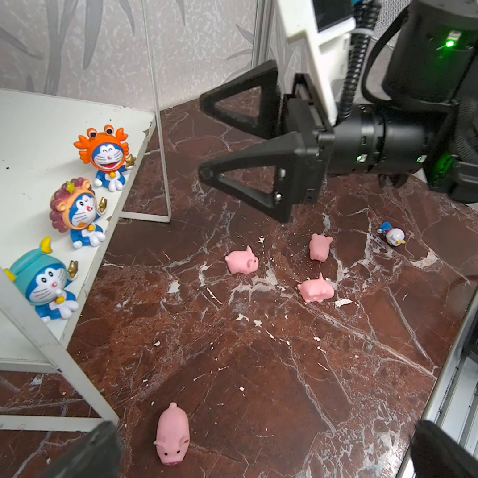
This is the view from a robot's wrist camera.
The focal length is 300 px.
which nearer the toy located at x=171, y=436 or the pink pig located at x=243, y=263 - the toy
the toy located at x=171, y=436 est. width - 3.2 cm
